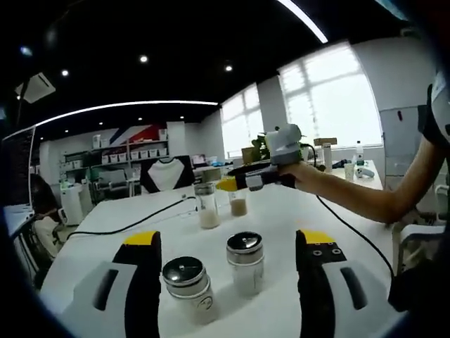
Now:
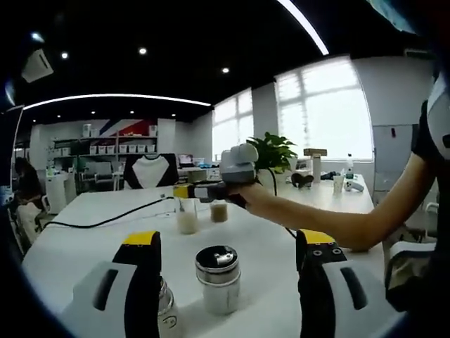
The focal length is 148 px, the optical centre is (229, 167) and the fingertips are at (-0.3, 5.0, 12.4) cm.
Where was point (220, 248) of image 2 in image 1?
[246, 234]
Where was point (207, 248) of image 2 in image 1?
[236, 235]
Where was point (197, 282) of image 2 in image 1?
[228, 265]
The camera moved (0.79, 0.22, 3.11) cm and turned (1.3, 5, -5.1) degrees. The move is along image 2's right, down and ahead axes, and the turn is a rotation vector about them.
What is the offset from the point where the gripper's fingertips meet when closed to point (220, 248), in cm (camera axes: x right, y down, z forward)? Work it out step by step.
In image 1: (246, 234)
Lens distortion: too large to triangulate
Depth ≈ 13.9 cm
Right of the camera ≈ -1.0 cm
Down from the camera ≈ 8.5 cm
Offset = (right, down, depth) − fingertips = (-1.0, 8.5, 13.9) − (-0.3, 5.0, 12.4) = (-0.7, 3.5, 1.5) cm
If I closed now, would that point be between the fingertips? no
